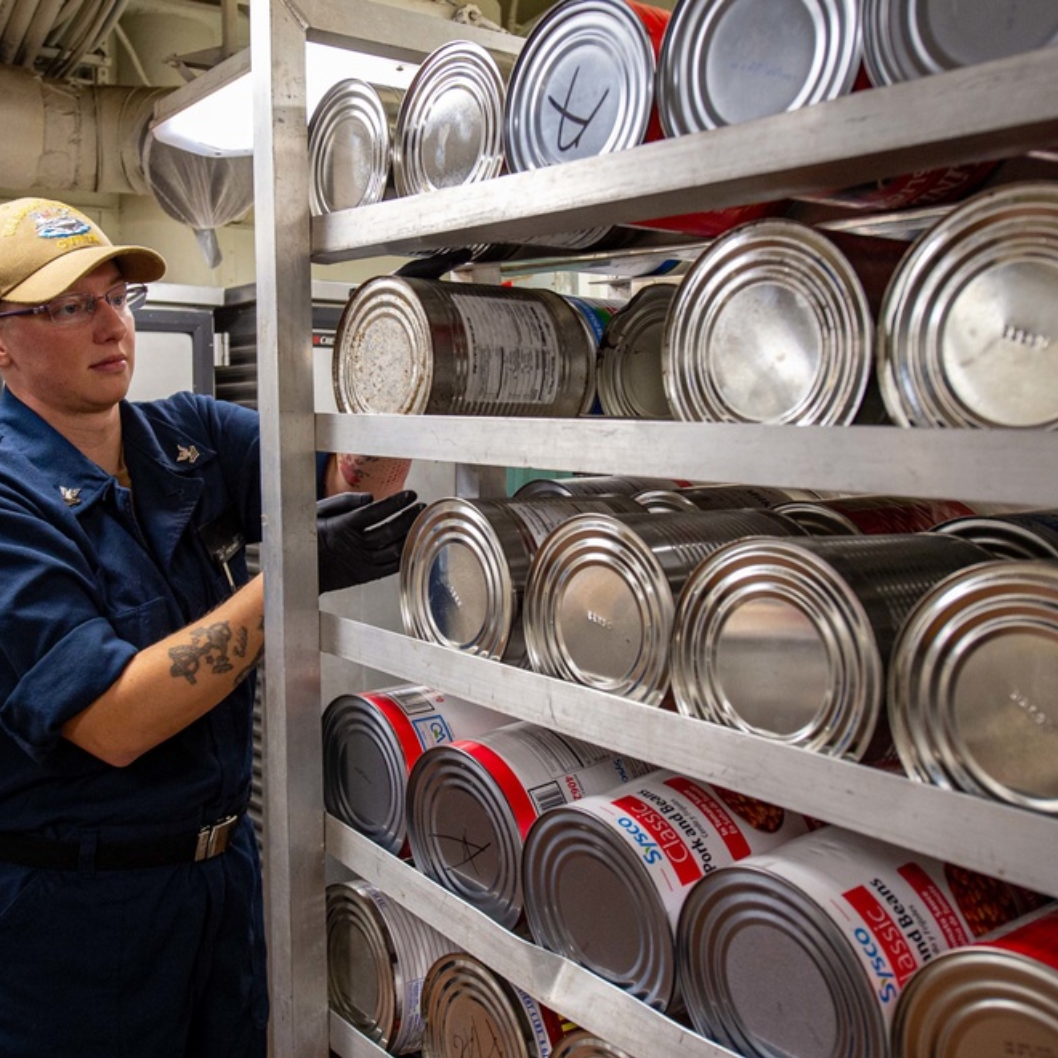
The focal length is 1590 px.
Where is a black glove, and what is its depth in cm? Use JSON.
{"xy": [361, 536], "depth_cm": 134.9}
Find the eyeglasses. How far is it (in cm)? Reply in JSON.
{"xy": [80, 306], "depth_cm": 155.4}
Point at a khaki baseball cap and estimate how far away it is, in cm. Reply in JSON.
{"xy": [34, 255], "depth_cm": 154.3}
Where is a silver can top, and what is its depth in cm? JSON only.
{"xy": [1031, 316], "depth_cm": 90.4}
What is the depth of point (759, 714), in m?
1.029
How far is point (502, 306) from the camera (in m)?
1.256
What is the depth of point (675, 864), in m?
1.086
